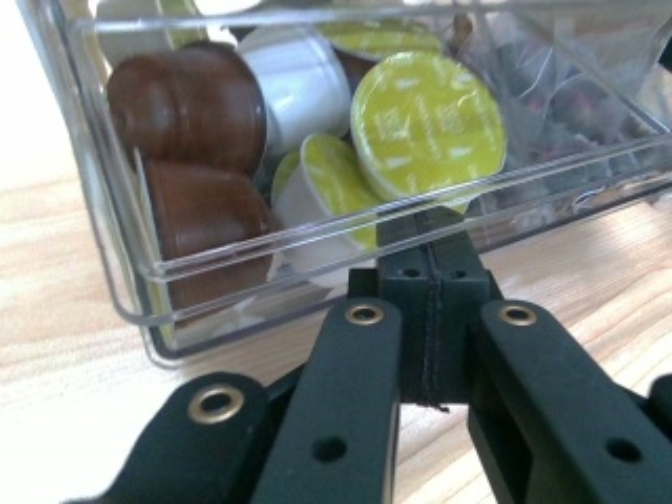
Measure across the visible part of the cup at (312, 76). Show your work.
Actual size ~ 2.8 cm
Opposite edges: (262, 93), (340, 68)
Apparent size = sqrt((340 - 262)**2 + (93 - 68)**2) = 82 px
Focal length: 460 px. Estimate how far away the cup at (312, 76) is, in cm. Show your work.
Depth = focal length * actual size / apparent size = 460 * 2.8 / 82 = 15.7 cm
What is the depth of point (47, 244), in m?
0.191
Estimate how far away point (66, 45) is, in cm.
10.8
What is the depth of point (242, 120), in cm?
14.5
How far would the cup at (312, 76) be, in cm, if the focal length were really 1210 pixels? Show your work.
Depth = focal length * actual size / apparent size = 1210 * 2.8 / 82 = 41.3 cm
